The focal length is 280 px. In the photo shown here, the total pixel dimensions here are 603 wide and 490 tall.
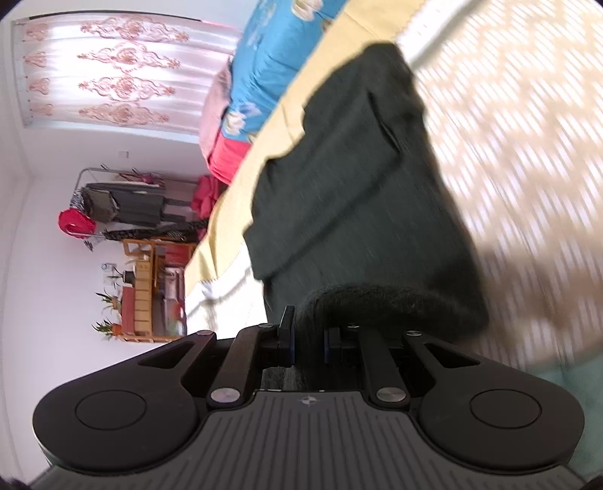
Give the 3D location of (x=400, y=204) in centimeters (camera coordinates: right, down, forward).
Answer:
(8.2, -3.7, 24.4)

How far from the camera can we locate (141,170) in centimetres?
204.5

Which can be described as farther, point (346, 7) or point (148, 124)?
point (148, 124)

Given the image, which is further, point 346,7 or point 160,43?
point 160,43

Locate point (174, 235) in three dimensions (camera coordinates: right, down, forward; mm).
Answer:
(-1016, -84, 1941)

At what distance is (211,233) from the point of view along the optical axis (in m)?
0.814

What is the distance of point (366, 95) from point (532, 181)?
0.186m

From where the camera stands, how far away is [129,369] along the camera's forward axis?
59 mm

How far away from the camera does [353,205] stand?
1.014 feet

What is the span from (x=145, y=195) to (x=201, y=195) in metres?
0.508

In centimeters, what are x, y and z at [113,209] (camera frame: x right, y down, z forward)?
(-155.2, -28.8, 182.4)

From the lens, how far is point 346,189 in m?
0.311

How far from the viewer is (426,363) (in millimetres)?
68

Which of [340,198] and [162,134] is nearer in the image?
[340,198]

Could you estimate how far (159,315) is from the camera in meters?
1.782

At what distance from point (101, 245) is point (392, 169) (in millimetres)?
2346

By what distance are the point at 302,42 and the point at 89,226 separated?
1939mm

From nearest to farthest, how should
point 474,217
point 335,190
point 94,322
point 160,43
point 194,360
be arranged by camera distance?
point 194,360 → point 474,217 → point 335,190 → point 160,43 → point 94,322

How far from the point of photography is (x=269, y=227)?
470 mm

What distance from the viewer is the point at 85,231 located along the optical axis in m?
1.631

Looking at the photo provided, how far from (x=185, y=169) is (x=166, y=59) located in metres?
1.041

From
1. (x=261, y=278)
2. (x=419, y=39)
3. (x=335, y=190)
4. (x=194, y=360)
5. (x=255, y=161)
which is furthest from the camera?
(x=255, y=161)

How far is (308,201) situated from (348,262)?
0.112 m
